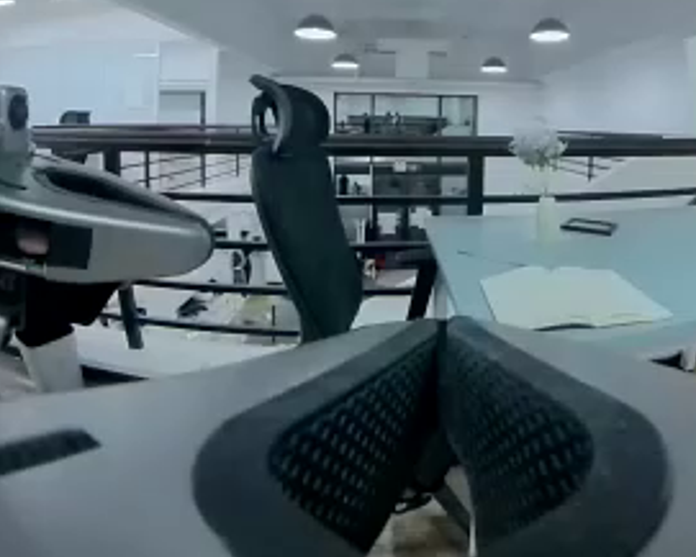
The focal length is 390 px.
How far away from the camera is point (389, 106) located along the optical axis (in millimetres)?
6689

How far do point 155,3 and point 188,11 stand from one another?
18.66 inches

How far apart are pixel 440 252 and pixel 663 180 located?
123.03 inches

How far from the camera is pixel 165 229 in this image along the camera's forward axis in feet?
0.59

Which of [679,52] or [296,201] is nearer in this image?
[296,201]

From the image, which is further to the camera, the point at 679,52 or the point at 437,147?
the point at 679,52

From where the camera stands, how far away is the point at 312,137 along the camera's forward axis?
92.9 centimetres

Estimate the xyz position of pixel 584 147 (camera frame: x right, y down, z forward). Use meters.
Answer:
(0.861, -0.440, 1.194)

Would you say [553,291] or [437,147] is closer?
[553,291]

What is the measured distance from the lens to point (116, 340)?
1.79 meters

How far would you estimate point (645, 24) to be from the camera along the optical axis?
2765 mm

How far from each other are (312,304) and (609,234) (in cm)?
80.3

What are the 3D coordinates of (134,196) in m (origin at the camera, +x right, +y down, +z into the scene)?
(-0.112, -0.036, 0.198)

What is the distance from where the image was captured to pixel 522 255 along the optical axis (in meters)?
0.85

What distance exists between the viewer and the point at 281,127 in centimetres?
66.8

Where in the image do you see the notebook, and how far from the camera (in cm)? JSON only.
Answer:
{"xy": [571, 296], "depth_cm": 62.1}

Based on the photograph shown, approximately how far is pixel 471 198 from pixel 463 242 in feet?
1.39

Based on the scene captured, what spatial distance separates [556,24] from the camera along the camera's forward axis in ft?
11.16
